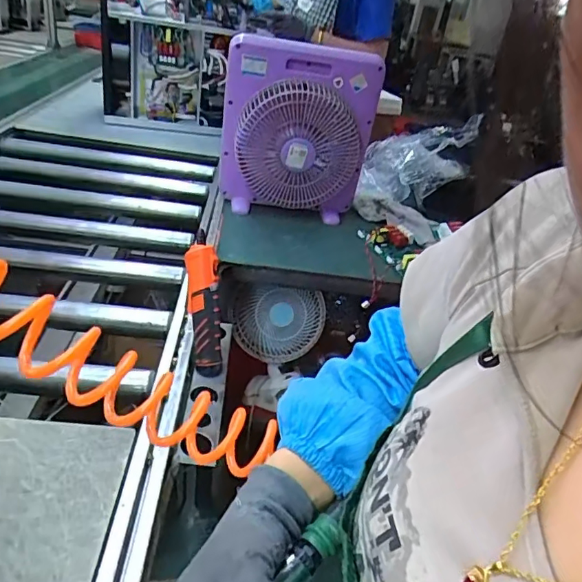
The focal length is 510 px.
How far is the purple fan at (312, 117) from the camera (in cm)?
108.8
